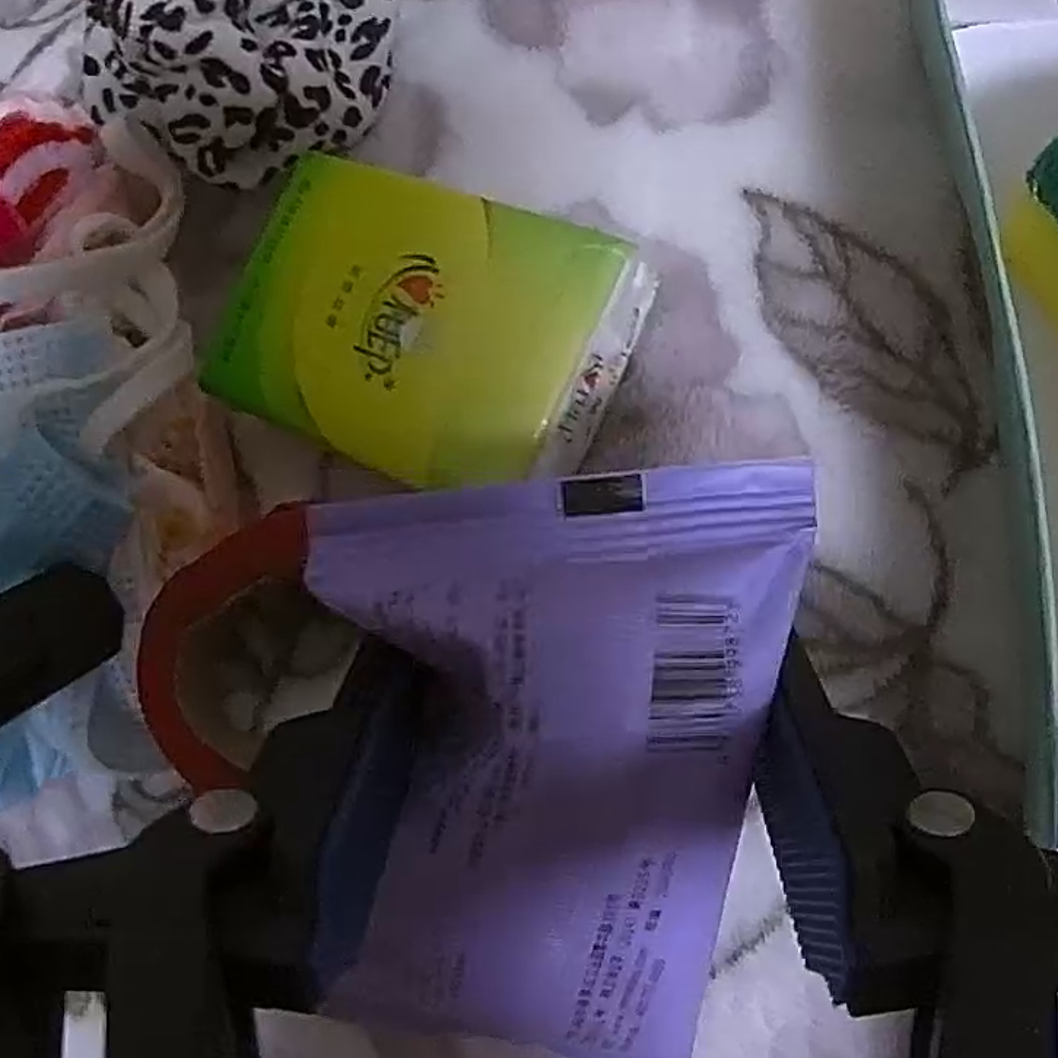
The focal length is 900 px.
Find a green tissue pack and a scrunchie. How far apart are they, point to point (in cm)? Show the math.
Green tissue pack: pixel (407, 311), depth ≈ 13.1 cm
Scrunchie: pixel (250, 50), depth ≈ 14.2 cm
Difference across the image ≈ 5.9 cm
Depth difference = 14.2 - 13.1 = 1.1 cm
Distance = √(difference across the image² + depth difference²) = √(5.9² + 1.1²) = 6.0 cm
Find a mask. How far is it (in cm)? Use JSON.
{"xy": [0, 429], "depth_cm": 12.6}
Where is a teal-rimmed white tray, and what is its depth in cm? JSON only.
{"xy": [993, 311], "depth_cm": 10.8}
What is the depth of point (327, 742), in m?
0.087
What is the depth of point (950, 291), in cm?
13.3
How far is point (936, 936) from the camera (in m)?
0.063
